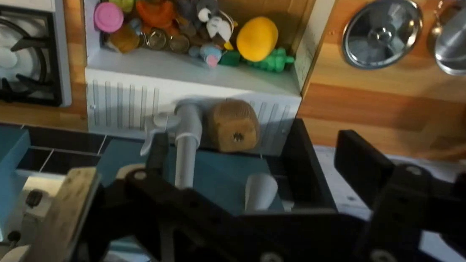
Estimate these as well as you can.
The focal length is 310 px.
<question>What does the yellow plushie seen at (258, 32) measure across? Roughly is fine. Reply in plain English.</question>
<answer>The span of the yellow plushie seen at (258, 32) from edge to edge is 65 millimetres.</answer>
